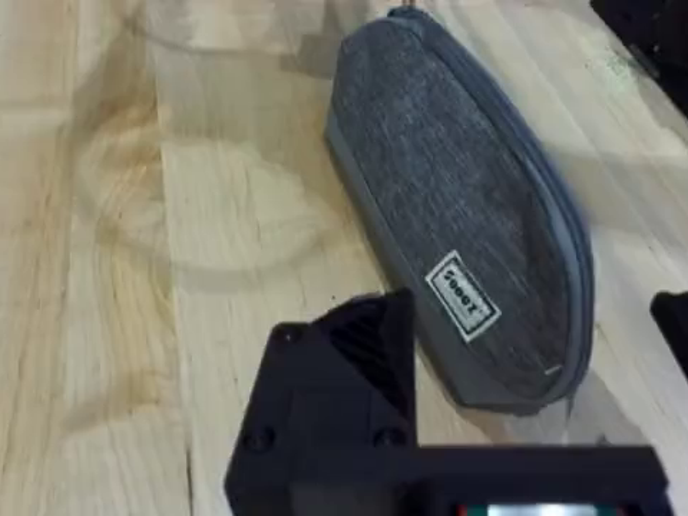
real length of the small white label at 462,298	0.036 meters
